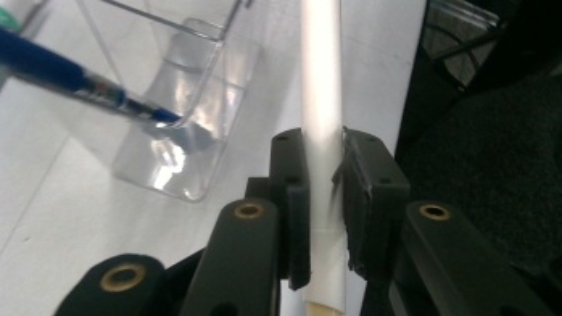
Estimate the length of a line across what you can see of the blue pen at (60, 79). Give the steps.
Real span ≈ 1.1 cm
Edge pixels: (55, 90), (69, 61)
Span in pixels = √((69 − 55)² + (90 − 61)²) = 32 px
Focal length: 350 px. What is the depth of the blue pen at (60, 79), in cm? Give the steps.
Depth = focal length × real span / span in pixels = 350 × 1.1 / 32 = 12.0 cm
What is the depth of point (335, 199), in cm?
9.8
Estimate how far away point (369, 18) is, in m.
0.276
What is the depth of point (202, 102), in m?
0.125
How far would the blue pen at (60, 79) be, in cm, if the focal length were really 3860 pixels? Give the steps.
Depth = focal length × real span / span in pixels = 3860 × 1.1 / 32 = 132.7 cm
